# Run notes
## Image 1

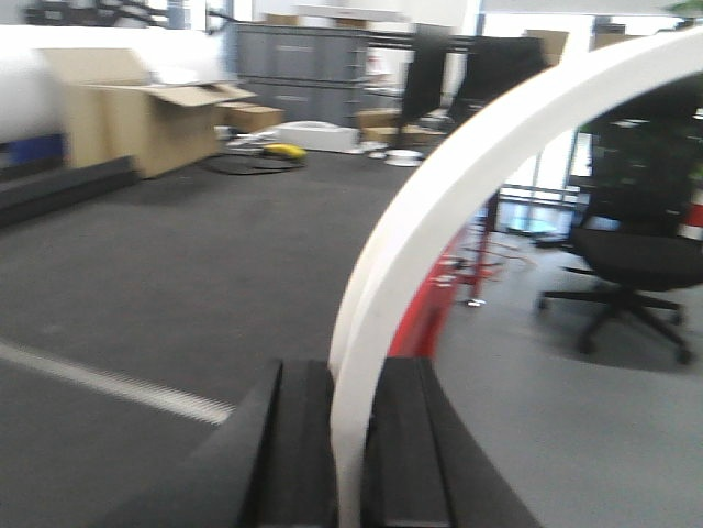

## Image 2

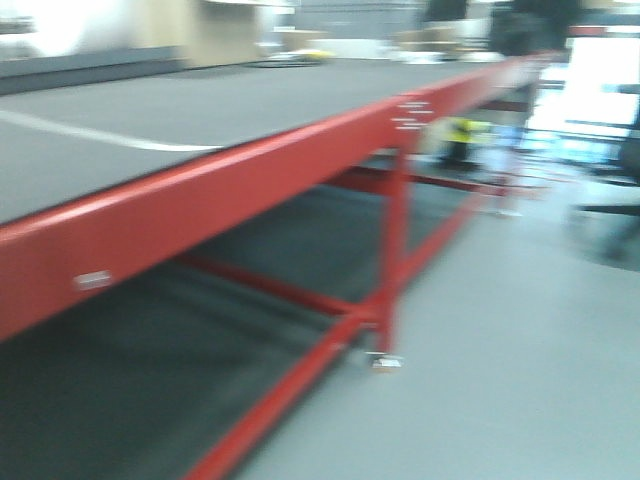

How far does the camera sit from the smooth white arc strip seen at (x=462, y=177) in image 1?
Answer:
0.3ft
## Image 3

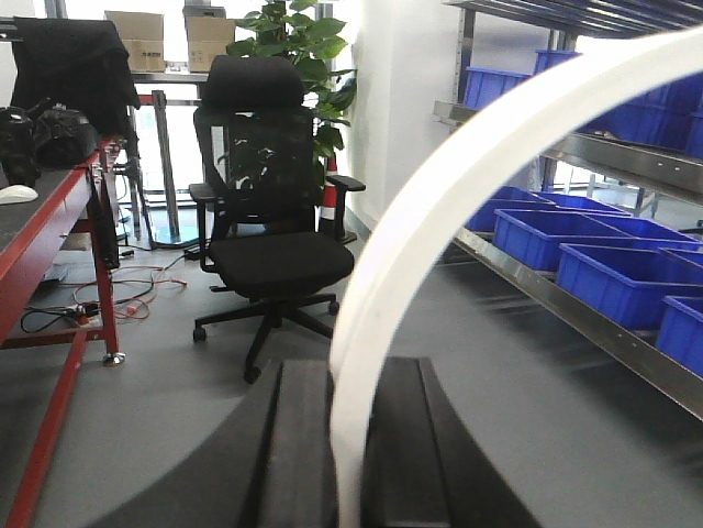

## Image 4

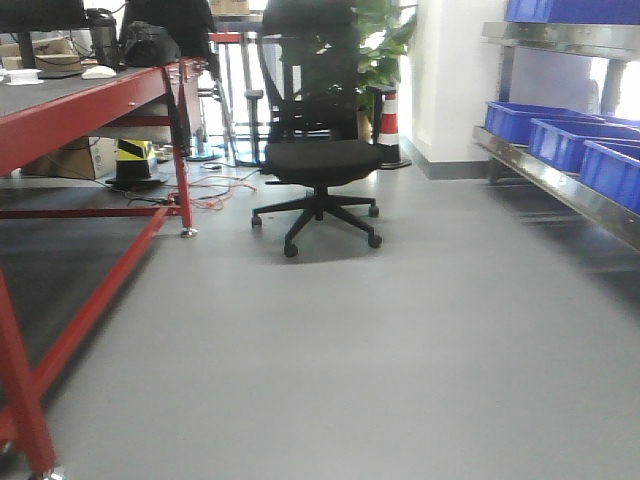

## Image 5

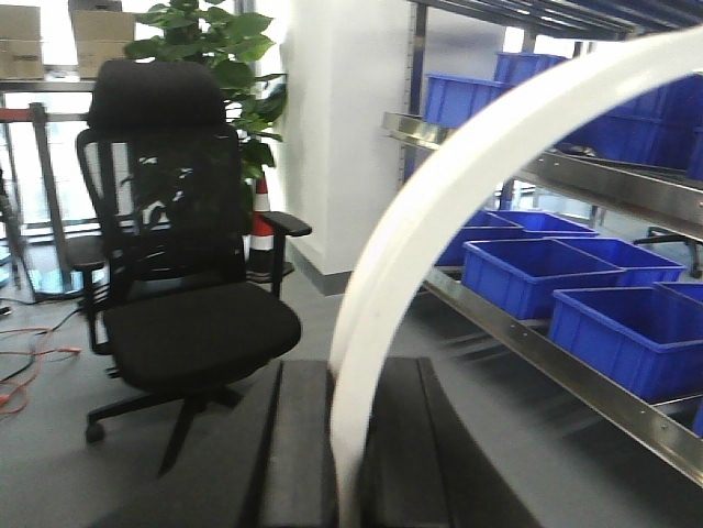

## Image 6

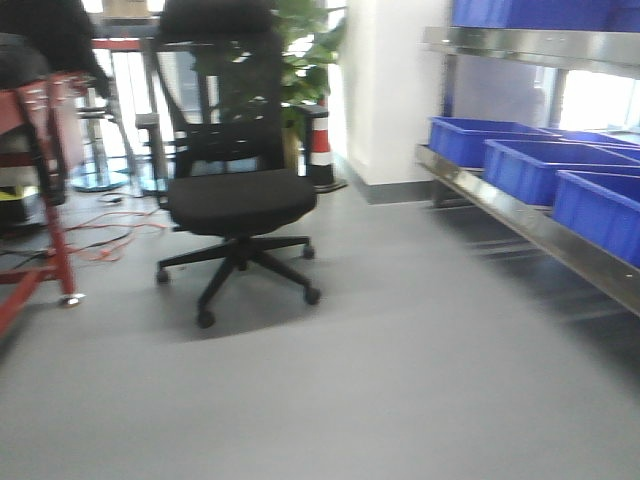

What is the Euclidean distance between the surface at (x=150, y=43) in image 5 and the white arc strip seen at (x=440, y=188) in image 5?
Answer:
8.2ft
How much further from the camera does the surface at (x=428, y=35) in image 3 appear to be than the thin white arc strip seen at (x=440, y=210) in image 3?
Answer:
8.1ft
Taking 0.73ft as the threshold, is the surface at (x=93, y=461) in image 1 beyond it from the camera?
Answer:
yes
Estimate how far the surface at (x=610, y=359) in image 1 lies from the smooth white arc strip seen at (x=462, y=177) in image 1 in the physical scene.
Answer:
7.8ft
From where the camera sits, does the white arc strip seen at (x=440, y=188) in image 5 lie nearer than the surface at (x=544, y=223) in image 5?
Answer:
yes
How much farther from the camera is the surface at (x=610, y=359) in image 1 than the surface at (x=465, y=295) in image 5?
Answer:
1.0ft
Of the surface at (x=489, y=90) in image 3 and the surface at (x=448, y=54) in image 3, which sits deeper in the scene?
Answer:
the surface at (x=448, y=54) in image 3
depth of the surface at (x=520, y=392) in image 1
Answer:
6.6ft
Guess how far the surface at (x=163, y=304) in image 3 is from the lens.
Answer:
7.9ft
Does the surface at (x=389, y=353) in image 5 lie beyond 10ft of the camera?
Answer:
no
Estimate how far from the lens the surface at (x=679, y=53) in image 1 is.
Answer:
0.3ft
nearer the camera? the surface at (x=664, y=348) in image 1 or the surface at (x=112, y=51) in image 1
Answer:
the surface at (x=112, y=51) in image 1
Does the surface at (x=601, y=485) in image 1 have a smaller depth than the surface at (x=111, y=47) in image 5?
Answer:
yes
